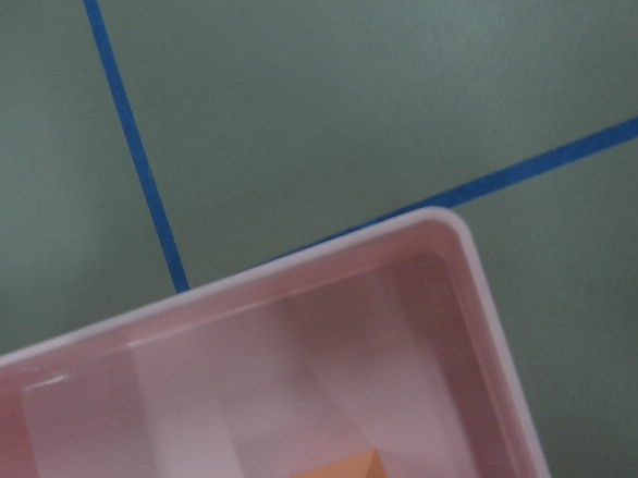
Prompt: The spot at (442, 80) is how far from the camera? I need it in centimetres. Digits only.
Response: 30.8

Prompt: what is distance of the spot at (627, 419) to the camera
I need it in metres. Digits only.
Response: 0.271

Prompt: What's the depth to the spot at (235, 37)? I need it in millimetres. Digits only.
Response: 346

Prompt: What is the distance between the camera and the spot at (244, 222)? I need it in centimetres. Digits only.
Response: 33.6

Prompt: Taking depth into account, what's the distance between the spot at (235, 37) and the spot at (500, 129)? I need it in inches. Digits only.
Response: 7.3

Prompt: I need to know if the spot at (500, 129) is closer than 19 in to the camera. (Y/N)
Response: Y.

